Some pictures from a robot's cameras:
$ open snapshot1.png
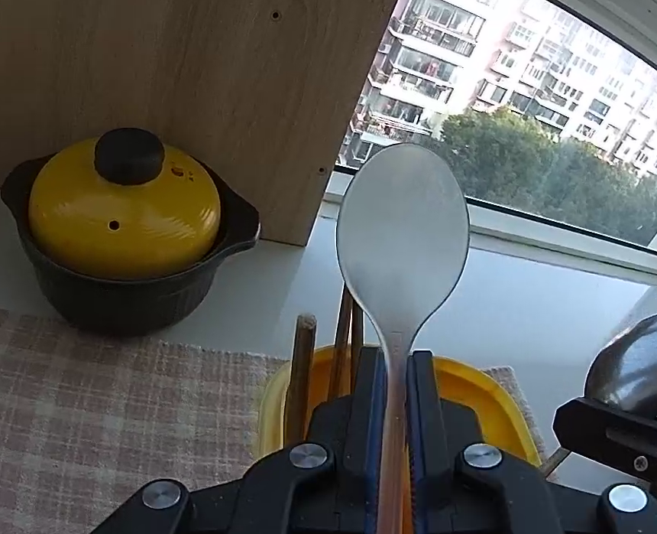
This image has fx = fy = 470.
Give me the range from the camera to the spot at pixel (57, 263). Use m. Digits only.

0.262

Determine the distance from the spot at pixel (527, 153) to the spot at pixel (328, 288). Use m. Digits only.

0.334

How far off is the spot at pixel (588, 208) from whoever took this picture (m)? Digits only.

0.639

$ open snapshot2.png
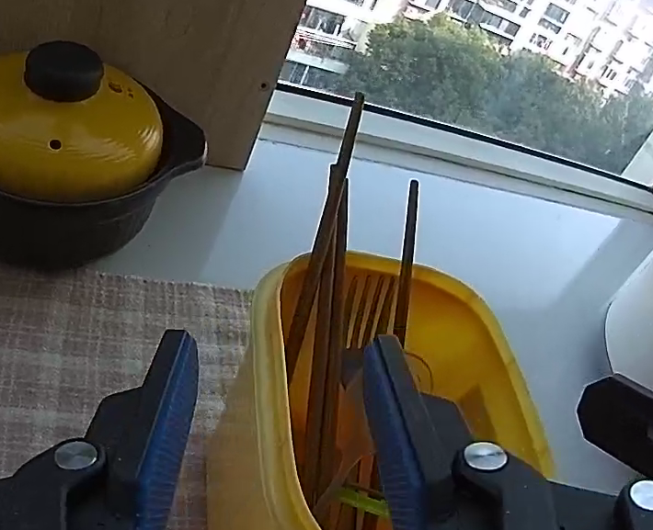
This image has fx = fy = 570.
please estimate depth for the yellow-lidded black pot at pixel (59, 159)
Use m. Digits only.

0.286

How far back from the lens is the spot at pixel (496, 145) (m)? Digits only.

0.711

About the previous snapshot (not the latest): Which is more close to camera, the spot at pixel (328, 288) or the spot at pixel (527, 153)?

spot at pixel (328, 288)

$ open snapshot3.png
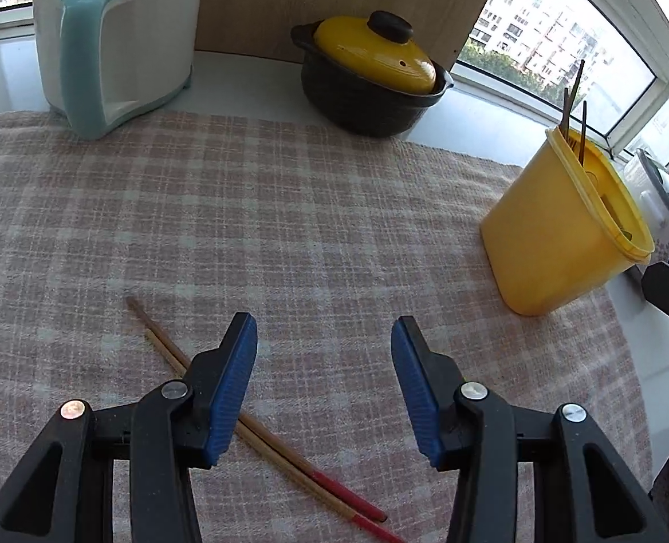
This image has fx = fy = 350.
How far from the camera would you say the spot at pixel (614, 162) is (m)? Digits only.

0.805

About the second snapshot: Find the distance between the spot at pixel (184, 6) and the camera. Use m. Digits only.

0.381

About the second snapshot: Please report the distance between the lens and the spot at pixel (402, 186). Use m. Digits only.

0.594

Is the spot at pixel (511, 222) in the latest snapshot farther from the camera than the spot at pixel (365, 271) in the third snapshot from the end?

Yes.

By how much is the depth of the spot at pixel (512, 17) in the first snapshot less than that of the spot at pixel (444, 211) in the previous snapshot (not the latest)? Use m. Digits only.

0.154

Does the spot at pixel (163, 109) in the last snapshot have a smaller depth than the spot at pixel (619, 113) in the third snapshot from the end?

Yes.

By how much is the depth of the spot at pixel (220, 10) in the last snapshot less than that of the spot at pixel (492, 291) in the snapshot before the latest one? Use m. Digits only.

0.202

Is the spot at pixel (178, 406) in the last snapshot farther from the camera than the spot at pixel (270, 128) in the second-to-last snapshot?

No.

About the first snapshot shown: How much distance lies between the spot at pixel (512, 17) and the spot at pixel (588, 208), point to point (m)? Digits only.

0.339

